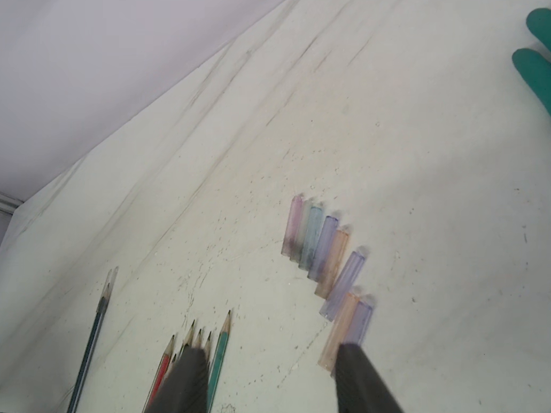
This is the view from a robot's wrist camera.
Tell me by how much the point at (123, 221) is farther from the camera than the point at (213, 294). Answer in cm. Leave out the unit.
15.6
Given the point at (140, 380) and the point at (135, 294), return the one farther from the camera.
point at (135, 294)
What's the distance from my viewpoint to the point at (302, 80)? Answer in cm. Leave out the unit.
37.3
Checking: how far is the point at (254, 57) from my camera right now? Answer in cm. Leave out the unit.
44.7
